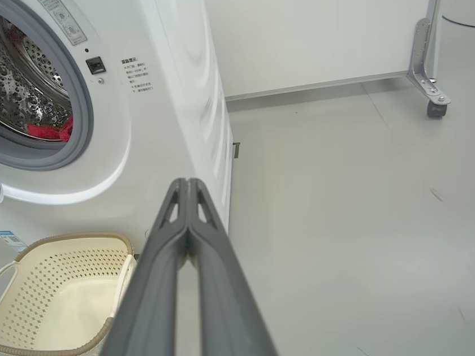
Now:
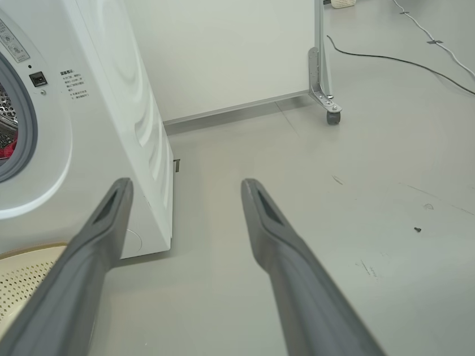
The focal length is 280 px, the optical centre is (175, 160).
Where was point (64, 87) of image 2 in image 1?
[125, 78]
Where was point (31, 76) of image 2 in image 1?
[88, 61]
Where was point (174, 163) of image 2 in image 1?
[233, 147]
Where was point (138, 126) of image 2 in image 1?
[202, 117]
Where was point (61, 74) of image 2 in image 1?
[123, 63]
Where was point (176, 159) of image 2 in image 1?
[235, 142]
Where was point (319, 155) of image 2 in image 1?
[413, 157]
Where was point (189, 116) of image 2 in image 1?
[255, 93]
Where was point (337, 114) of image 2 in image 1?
[444, 107]
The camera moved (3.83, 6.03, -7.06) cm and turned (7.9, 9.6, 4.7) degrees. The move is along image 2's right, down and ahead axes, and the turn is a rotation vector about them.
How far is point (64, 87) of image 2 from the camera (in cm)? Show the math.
Same point in image 1: (125, 78)
Lens distortion: small
With the camera's turn undone = (125, 78) rotated by (-7.9, -9.6, -4.7) degrees = (72, 122)
Disparity in y = 122 - 87 = 35 px
Pixels from centre = 122 - 160 = -38 px
Depth = (focal length * move down - pixels from centre * move ahead) / disparity = (280 * 6.03 - (-38) * (-7.06)) / 35 = (1688.4 - 268.28) / 35 = 1420.12 / 35 = 40.6 cm
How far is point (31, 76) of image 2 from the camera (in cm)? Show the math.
Same point in image 1: (88, 61)
Lens distortion: small
With the camera's turn undone = (88, 61) rotated by (-7.9, -9.6, -4.7) degrees = (31, 107)
Disparity in y = 107 - 76 = 31 px
Pixels from centre = 107 - 160 = -53 px
Depth = (focal length * move down - pixels from centre * move ahead) / disparity = (280 * 6.03 - (-53) * (-7.06)) / 31 = (1688.4 - 374.18) / 31 = 1314.22 / 31 = 42.4 cm
